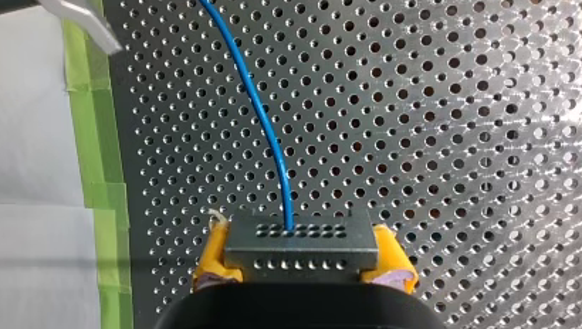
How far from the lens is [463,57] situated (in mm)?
337

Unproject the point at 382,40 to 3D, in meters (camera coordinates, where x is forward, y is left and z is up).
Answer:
(0.352, -0.075, 0.101)

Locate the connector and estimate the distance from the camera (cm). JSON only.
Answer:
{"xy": [301, 244], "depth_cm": 11.2}

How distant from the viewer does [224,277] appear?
0.110 m

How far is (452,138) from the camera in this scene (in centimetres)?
34.5

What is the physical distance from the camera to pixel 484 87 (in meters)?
0.336

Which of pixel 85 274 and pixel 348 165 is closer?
pixel 348 165

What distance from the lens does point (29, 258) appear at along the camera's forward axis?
0.478 metres

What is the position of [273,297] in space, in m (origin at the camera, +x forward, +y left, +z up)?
(0.083, 0.003, -0.026)

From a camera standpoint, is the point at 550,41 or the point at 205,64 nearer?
the point at 550,41

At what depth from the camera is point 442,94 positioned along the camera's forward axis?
13.54 inches

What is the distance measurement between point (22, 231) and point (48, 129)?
0.403 feet

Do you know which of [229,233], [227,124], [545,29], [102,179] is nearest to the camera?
[229,233]

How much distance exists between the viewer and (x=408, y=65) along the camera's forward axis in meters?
0.349

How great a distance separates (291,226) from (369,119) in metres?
0.256

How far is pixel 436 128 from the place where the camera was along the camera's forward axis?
0.347 m

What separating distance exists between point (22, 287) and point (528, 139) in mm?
539

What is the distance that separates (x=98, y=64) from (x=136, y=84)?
1.82 inches
